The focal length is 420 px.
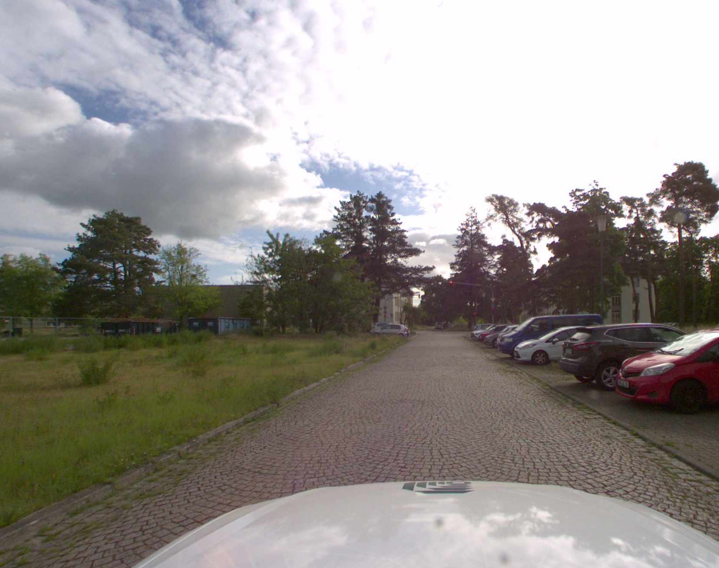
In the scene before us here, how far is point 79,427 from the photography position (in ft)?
22.5

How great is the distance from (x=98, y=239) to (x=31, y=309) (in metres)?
17.4

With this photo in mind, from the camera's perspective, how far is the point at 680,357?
21.4 feet

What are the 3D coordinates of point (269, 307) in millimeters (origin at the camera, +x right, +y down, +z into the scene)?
(-8120, 2357, 42007)

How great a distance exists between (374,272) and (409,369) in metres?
46.6

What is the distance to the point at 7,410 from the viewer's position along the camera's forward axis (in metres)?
8.90

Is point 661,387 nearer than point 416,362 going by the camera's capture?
Yes

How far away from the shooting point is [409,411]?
7.29m

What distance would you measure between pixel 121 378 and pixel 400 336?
1117 inches

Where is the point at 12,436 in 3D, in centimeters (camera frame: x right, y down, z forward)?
(-463, 210, 649)

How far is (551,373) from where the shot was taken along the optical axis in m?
12.8

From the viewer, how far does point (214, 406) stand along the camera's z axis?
787 cm

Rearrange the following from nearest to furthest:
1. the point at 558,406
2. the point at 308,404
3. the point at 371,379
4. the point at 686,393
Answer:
the point at 686,393 → the point at 558,406 → the point at 308,404 → the point at 371,379

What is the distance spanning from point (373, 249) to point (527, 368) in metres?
45.2

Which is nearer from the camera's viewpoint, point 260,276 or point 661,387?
point 661,387

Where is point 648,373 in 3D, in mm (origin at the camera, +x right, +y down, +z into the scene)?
(5272, 1579, 6749)

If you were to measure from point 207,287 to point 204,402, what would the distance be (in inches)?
2742

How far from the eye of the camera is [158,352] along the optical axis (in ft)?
78.3

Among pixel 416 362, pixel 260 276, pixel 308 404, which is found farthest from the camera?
pixel 260 276

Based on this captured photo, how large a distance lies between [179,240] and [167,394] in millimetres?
71478

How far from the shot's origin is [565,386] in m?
9.96

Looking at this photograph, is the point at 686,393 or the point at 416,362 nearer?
the point at 686,393

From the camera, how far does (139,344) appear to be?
78.4ft
